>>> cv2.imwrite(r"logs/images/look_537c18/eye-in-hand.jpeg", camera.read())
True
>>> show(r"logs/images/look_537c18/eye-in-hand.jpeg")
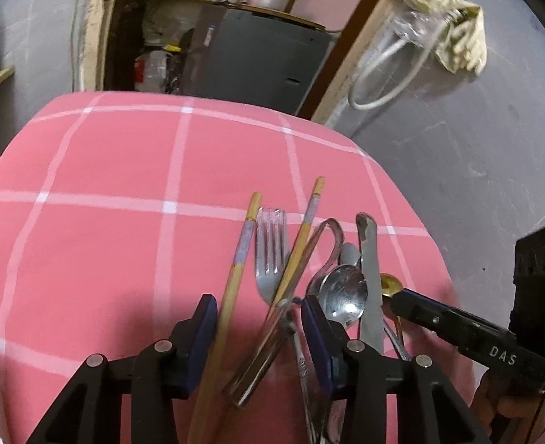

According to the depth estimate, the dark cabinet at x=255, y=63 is 82.2 centimeters from the camera.
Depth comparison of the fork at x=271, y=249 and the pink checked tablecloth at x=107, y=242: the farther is the fork.
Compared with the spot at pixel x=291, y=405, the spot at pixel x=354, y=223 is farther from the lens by 10.5 centimeters.
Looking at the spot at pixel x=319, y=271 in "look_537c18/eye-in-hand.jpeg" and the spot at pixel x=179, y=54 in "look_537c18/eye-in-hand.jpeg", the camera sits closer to the spot at pixel x=319, y=271 in "look_537c18/eye-in-hand.jpeg".
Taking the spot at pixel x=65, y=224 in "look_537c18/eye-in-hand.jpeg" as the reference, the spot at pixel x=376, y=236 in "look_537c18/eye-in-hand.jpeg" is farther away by 9.7 centimeters.
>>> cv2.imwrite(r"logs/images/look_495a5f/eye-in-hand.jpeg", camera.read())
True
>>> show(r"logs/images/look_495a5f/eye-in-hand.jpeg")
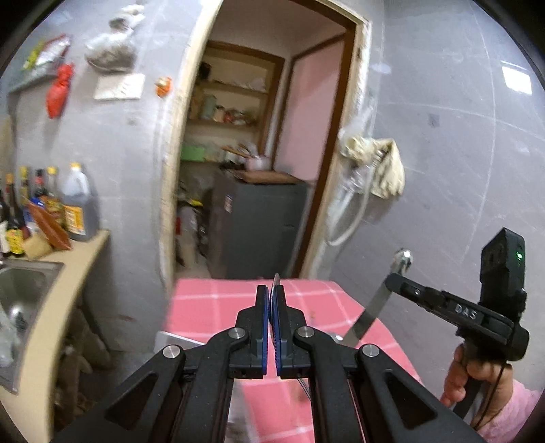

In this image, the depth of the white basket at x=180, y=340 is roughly 33.3 centimeters.
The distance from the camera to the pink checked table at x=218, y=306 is 42.9 centimeters.
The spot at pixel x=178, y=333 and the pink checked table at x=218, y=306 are 10.9 centimeters apart.
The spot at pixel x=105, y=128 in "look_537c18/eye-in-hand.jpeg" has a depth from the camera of 15.5 centimeters.
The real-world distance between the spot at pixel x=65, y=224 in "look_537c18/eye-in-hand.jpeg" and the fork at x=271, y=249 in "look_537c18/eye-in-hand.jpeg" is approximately 13.9 centimeters.
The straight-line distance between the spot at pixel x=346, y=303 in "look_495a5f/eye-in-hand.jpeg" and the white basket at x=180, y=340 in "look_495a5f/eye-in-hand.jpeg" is 41.3 centimeters.
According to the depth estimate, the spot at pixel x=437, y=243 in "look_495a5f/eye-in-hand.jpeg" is 57.6 centimeters from the camera.
